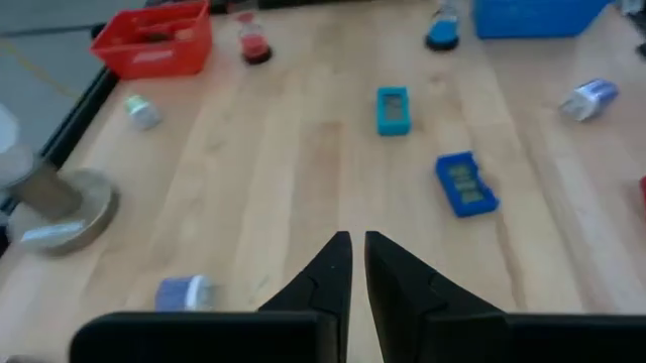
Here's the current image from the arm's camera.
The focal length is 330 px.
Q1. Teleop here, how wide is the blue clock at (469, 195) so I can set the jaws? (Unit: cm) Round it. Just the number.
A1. 4

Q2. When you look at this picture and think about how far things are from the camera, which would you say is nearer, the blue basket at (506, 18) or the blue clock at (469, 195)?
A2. blue clock

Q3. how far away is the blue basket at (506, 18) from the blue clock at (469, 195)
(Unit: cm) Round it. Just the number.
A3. 27

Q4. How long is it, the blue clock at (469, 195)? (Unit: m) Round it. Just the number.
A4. 0.06

